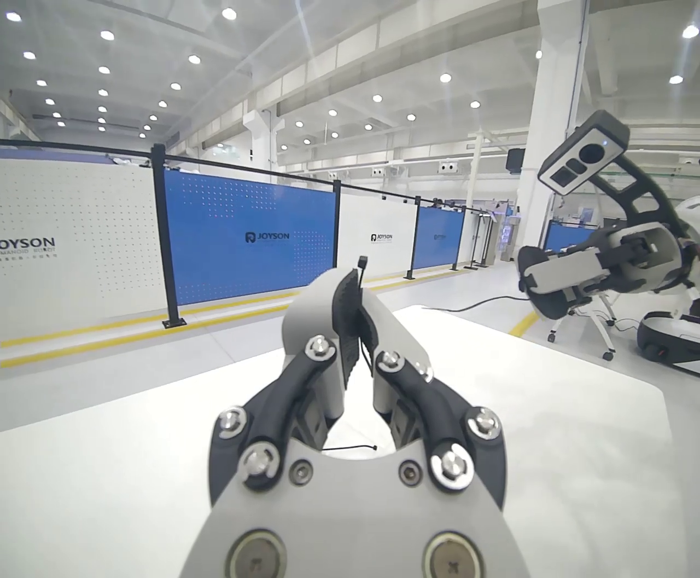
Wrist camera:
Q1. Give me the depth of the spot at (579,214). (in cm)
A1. 468

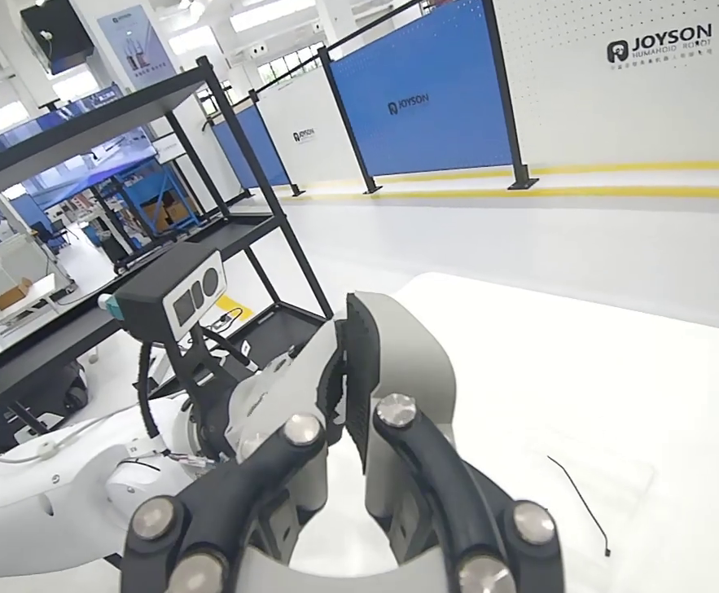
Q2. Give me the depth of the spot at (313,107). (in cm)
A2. 379

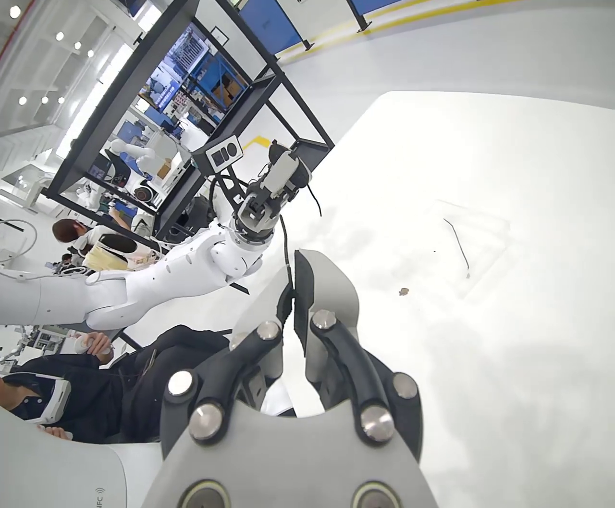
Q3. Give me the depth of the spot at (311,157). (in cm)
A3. 103

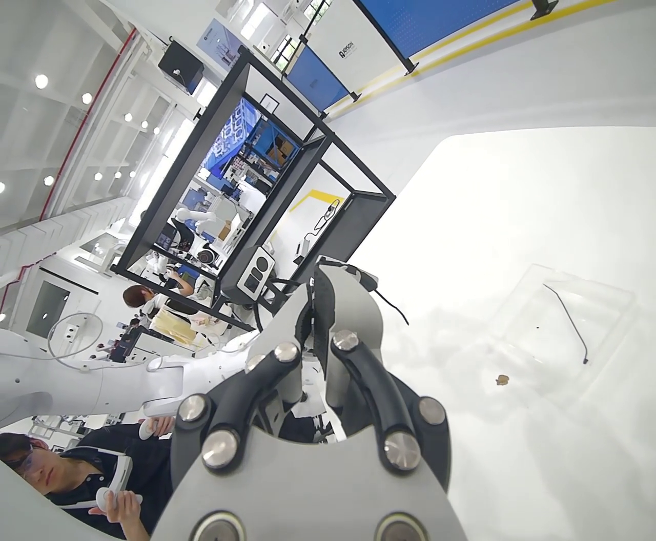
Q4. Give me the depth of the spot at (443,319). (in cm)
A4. 36

